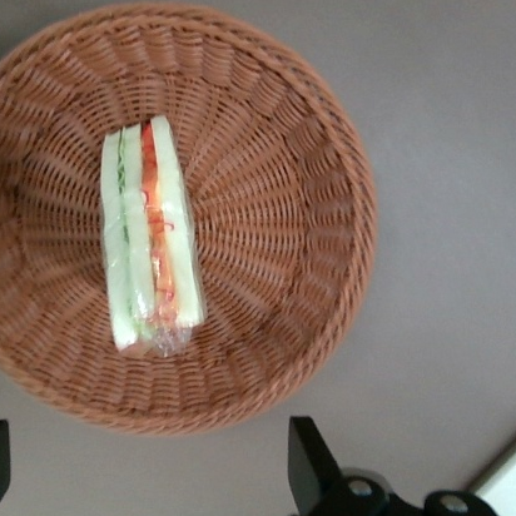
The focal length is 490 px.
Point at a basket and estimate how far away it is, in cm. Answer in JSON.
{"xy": [297, 177], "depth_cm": 36.4}
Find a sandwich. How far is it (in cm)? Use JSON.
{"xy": [149, 237], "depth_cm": 28.3}
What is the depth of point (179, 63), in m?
0.324
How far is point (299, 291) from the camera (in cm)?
36.5
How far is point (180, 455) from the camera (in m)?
0.415
